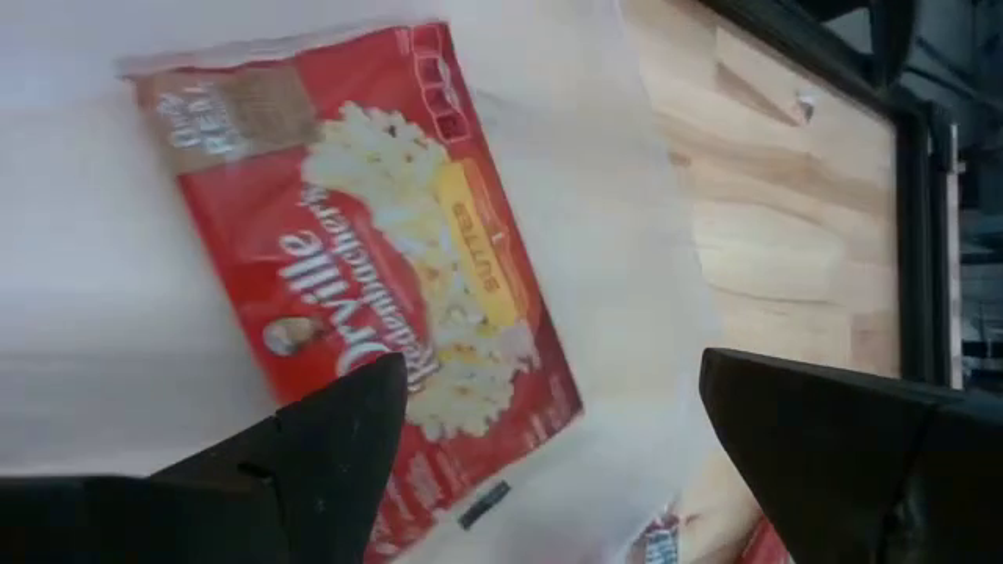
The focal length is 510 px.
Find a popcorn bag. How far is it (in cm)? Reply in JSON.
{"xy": [315, 126], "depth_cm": 14.4}
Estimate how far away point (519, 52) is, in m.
0.263
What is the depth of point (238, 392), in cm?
17.0
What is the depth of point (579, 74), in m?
0.288
